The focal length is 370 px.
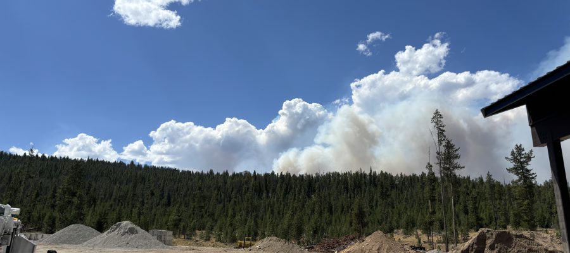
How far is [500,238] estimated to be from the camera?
74.0 ft

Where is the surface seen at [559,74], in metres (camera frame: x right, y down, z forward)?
(5.76, -1.08, 7.71)

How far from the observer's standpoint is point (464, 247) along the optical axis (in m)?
23.2

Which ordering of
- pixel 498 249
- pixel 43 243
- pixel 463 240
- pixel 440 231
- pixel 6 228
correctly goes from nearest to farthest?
pixel 6 228
pixel 498 249
pixel 43 243
pixel 463 240
pixel 440 231

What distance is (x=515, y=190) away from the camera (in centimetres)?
6600

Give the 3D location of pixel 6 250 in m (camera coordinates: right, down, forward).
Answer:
(-8.37, 3.72, 11.02)

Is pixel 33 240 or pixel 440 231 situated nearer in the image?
pixel 33 240

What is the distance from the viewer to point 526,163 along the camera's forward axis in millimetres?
65688

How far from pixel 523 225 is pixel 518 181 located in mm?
8293

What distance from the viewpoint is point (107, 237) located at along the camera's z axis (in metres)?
46.0

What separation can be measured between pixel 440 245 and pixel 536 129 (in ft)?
217

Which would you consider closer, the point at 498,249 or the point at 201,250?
the point at 498,249

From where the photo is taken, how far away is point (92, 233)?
5488cm

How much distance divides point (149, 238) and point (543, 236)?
42.7 m

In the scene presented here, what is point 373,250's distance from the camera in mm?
34438

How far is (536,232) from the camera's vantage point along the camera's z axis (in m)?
23.1

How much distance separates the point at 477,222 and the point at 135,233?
6495 cm

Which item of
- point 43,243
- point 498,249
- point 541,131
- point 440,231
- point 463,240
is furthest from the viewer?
point 440,231

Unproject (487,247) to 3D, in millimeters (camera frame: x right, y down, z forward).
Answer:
(12404, 7434, 22516)

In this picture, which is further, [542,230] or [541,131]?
[542,230]

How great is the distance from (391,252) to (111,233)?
34.8 meters

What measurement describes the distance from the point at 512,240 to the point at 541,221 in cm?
6896

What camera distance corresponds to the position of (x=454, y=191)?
54.5m
